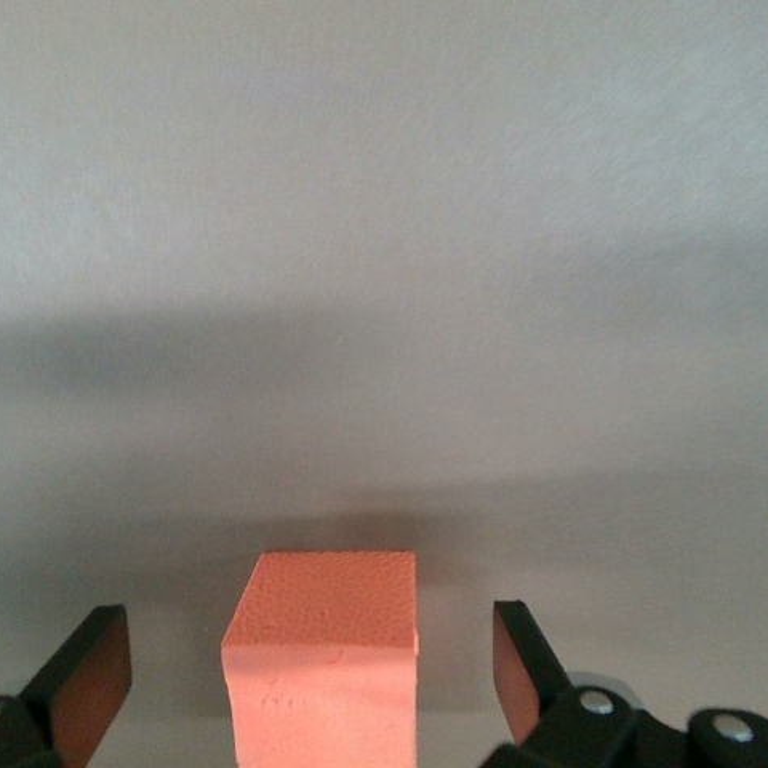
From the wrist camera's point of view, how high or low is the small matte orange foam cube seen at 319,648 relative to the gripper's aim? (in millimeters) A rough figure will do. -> down 14
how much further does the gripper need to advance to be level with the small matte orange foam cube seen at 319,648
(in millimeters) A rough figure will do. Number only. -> 6
